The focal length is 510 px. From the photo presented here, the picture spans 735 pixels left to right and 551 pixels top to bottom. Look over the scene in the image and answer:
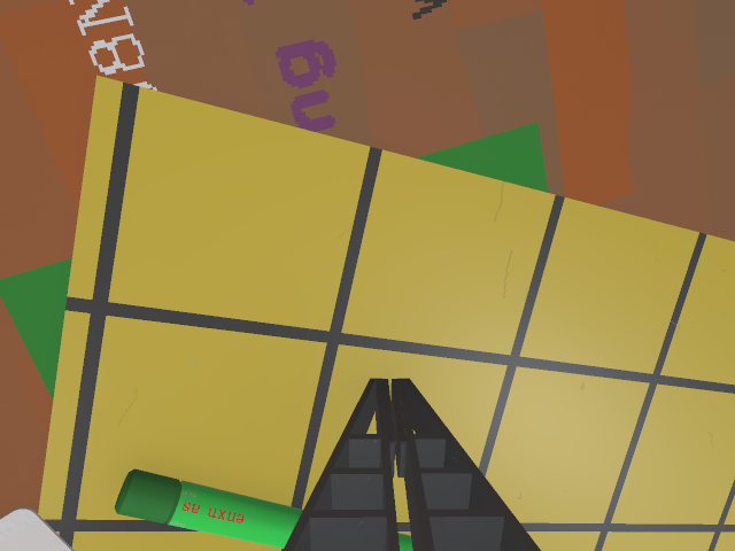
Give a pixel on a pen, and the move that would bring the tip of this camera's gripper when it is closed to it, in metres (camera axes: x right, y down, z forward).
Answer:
[210,510], offset (-0.046, 0.027, -0.013)

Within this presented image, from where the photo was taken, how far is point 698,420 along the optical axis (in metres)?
0.19

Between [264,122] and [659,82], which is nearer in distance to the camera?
[264,122]

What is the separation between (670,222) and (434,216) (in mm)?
83

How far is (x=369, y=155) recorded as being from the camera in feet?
0.43

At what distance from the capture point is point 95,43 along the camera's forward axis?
109mm

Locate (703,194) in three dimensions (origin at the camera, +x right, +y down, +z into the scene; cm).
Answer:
(11.0, -2.6, 16.6)

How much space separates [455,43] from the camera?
0.432 ft

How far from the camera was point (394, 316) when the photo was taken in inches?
5.64

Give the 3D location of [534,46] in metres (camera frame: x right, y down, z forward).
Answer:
(0.046, -0.062, 0.138)

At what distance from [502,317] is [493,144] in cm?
5.1

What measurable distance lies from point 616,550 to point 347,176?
0.568ft

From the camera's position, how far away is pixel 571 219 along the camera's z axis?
0.15m

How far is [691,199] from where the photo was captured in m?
0.17

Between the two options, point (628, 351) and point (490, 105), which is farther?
point (628, 351)

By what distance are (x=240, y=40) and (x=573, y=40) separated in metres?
0.09

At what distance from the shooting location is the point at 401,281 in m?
0.14

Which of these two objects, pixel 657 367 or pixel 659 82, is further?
pixel 657 367
